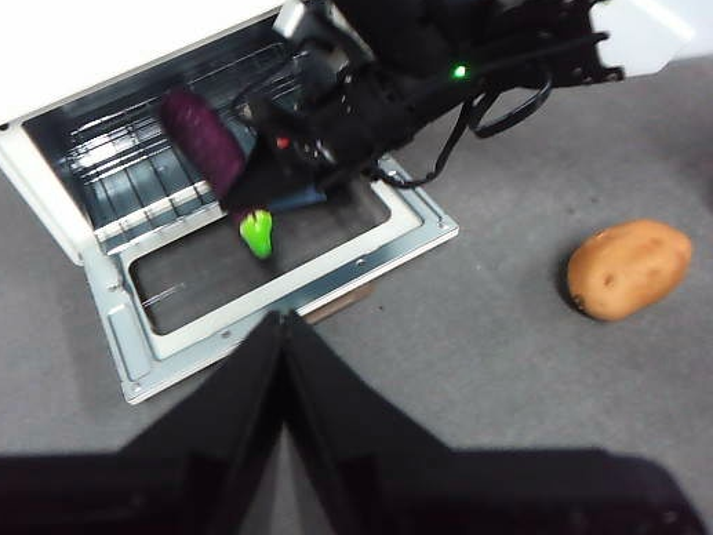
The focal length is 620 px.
**Question:** Q: how far are the fingertips from the potato at (632, 262)?
**Answer:** 16.2 inches

